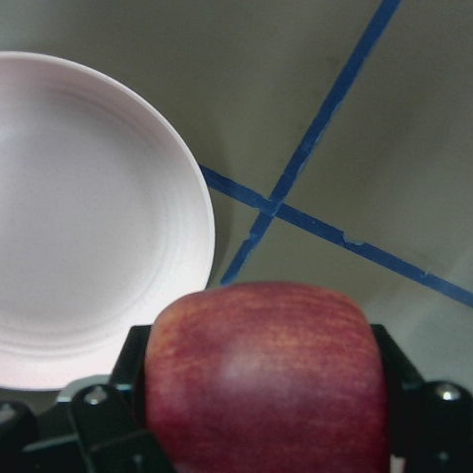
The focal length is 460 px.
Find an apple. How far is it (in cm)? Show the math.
Position in the image: (264, 371)
Opposite edges: (145, 377), (383, 377)
Size in the image = 383 - 145 = 238 px
Real size ≈ 6.5 cm
Distance from the camera = focal length × real size / size in the image = 460 × 6.5 / 238 = 12.6 cm
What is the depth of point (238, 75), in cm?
26.0
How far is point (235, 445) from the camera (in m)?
0.12
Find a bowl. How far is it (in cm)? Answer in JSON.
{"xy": [55, 209], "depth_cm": 27.0}
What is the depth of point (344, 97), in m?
0.27
